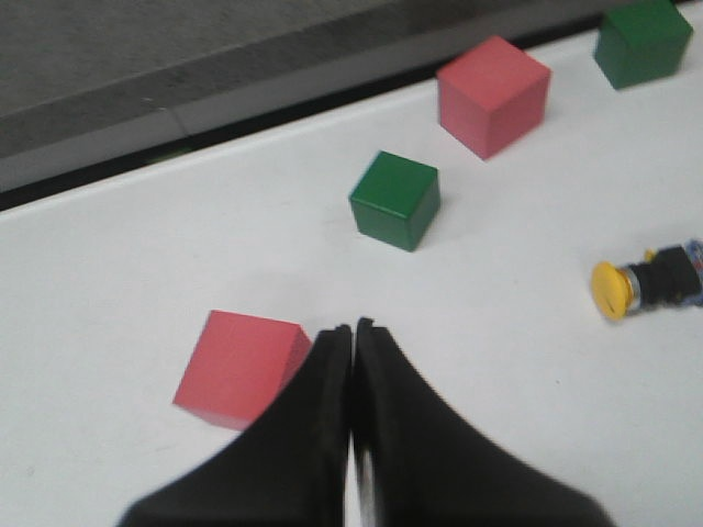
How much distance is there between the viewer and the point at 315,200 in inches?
17.43

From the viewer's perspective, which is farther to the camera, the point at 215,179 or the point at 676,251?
the point at 215,179

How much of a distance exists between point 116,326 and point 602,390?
1.137 feet

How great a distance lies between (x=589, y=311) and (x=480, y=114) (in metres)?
0.15

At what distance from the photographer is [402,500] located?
61 millimetres

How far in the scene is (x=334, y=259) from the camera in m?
0.41

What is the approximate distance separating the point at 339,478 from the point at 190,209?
16.26 inches

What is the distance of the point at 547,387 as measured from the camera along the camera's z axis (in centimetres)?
33.5

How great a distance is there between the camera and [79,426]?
385 mm

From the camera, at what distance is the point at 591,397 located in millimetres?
327

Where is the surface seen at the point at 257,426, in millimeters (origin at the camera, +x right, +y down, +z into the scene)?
(-14, 27, 78)

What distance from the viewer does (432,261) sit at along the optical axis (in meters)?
0.39

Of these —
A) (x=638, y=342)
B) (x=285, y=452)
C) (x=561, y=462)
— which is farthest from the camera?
(x=638, y=342)

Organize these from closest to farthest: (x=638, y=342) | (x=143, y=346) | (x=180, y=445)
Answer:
(x=638, y=342) < (x=180, y=445) < (x=143, y=346)

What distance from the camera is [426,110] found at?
46.7 cm

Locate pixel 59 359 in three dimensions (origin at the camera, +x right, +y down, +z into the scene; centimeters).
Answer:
(-22.4, 9.2, 41.5)

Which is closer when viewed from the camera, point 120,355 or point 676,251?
point 676,251

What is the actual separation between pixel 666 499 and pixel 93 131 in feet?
1.55

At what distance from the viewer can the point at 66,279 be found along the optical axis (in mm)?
453

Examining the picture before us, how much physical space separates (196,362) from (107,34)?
29.2cm

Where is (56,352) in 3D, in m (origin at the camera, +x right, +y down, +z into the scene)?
(-0.228, 0.088, 0.419)

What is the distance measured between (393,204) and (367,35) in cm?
15.2

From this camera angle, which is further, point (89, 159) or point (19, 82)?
point (89, 159)
